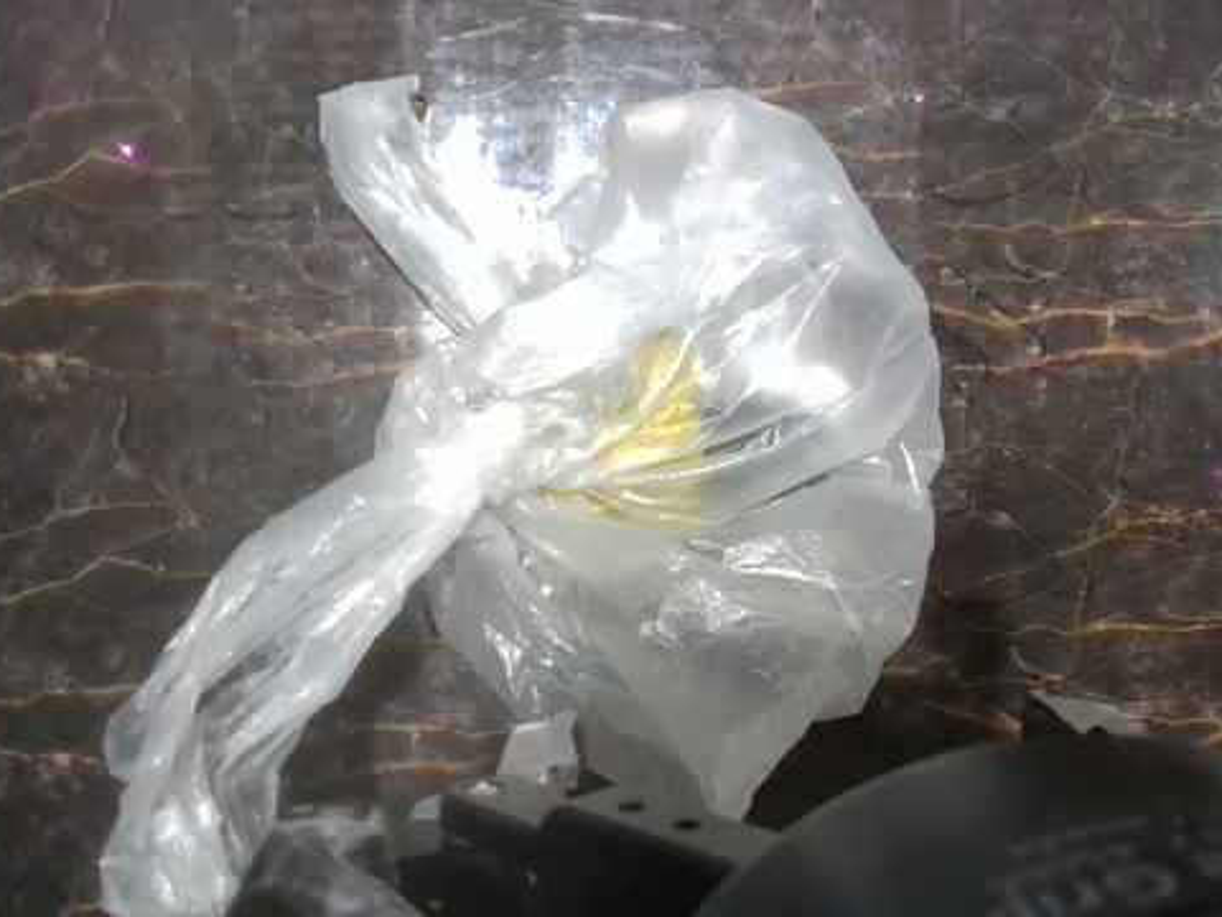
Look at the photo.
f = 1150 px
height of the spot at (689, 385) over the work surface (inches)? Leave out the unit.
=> 3.4
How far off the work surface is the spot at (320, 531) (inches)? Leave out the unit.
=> 4.7
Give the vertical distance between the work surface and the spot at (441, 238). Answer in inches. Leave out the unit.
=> 1.7
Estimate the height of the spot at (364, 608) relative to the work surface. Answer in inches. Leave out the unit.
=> 4.7
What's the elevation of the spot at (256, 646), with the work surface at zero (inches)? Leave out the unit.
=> 5.3
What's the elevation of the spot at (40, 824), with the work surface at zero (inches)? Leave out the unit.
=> 0.0
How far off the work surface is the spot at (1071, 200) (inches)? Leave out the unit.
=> 0.0
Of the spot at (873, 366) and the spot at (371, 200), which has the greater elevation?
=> spot at (873, 366)
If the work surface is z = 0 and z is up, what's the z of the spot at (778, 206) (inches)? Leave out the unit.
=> 3.3
